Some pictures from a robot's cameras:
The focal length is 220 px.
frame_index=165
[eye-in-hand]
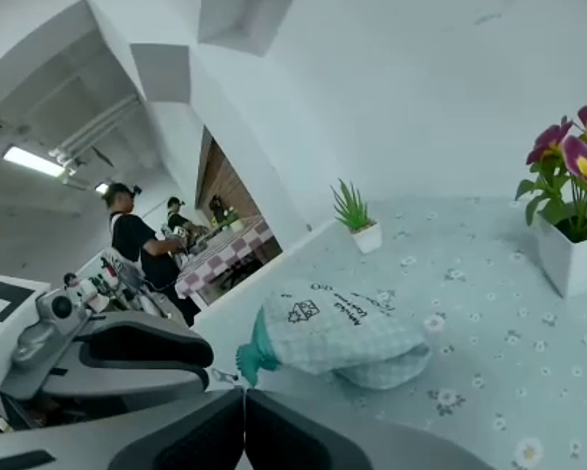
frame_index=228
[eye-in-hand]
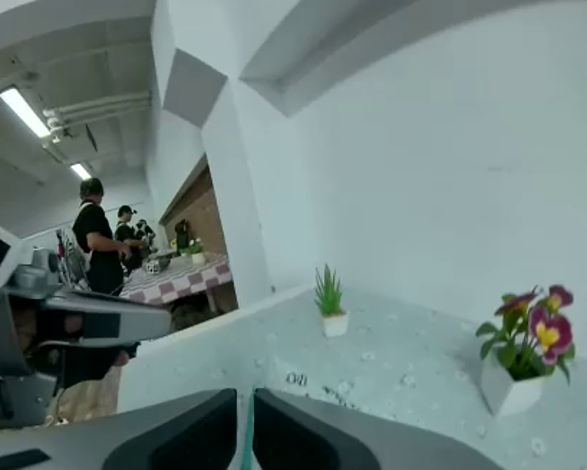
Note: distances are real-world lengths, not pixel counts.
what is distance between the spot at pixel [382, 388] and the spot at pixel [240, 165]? 74.1 cm
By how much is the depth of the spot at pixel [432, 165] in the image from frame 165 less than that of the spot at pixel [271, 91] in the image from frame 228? 27.6 cm
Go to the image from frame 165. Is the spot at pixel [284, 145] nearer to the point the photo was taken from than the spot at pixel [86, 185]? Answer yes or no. Yes
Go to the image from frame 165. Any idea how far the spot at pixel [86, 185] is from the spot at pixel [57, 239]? 192.7 cm
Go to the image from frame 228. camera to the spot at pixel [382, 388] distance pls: 25.9 cm
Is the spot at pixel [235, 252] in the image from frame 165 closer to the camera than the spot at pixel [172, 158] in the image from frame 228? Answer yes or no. Yes
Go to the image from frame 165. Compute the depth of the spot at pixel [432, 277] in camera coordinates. 27.2 cm
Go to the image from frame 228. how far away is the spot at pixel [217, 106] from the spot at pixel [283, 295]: 76.2 cm
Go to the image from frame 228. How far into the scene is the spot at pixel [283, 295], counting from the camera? 64.7 cm
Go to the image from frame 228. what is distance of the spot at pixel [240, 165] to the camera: 75.1 cm
